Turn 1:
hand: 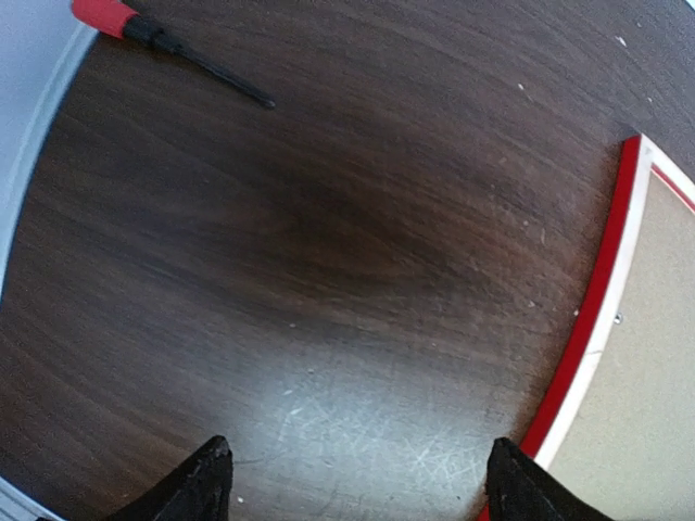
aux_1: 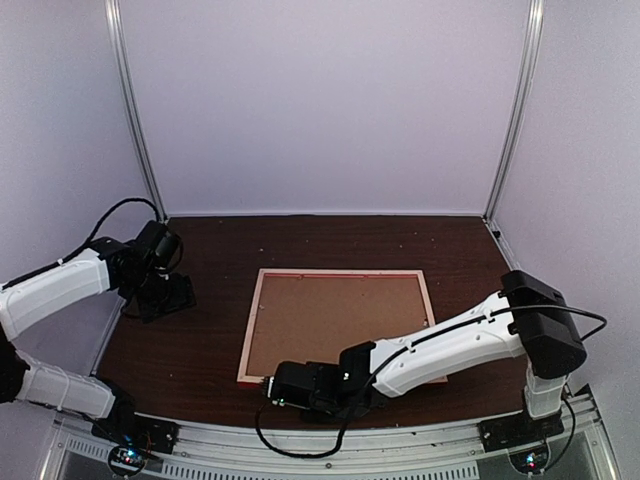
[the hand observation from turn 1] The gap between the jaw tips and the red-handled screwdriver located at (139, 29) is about 24.7 cm.
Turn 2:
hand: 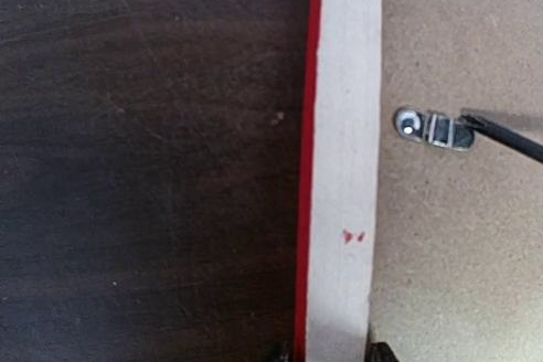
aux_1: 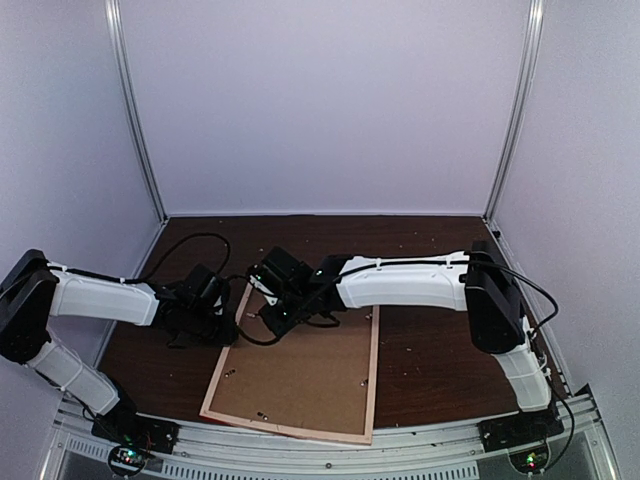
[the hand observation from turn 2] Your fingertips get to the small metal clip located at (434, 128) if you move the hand 2.7 cm right, 5.6 cm up and 2.9 cm forward.
